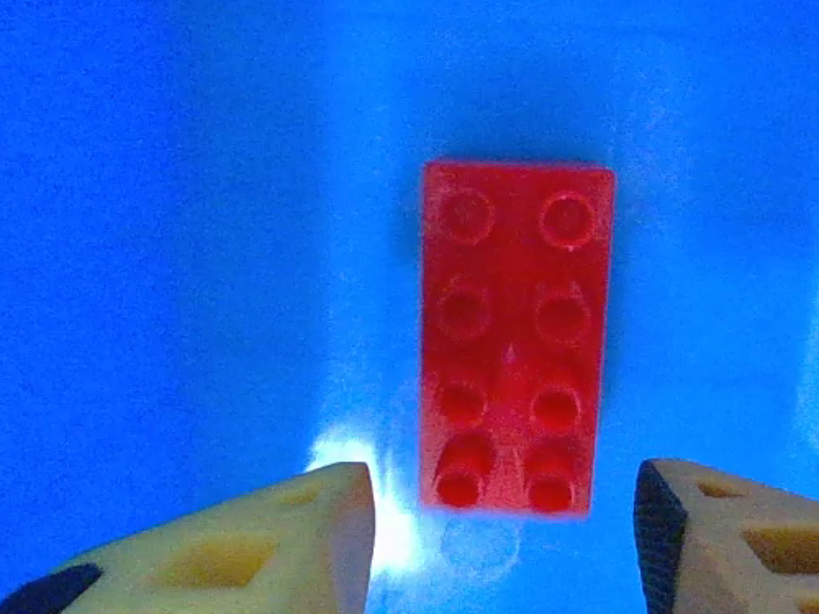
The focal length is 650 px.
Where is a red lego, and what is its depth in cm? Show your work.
Position in the image: (515, 234)
Endpoints: (508, 510), (519, 166)
Apparent size = sqrt((519 - 508)^2 + (510 - 166)^2) = 344 px
Actual size ≈ 6.3 cm
Depth = focal length * actual size / apparent size = 650 * 6.3 / 344 = 11.9 cm
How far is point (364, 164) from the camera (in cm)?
12.7
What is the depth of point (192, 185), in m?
0.130
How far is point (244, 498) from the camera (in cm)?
7.8
